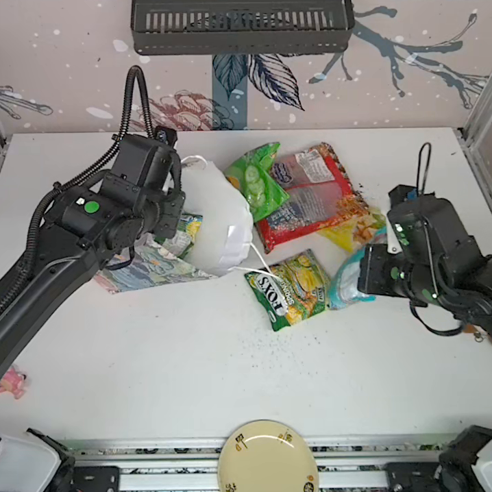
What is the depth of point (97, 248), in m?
0.509
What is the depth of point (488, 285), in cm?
47.9
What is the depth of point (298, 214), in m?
1.009
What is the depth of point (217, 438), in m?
0.814
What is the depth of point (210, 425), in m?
0.809
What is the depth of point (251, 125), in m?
1.260
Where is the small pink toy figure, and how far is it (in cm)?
(12, 383), 83.2 cm
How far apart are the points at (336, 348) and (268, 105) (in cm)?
59.1
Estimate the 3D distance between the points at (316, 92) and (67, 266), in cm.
86.4
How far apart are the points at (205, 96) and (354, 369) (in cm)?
67.8
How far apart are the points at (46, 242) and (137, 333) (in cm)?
47.3
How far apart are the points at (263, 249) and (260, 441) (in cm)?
35.6
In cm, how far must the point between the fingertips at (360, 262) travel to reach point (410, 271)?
15.4
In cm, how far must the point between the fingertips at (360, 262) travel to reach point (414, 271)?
16.1
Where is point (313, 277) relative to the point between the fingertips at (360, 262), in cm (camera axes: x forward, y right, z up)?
19.7, -2.9, -6.2
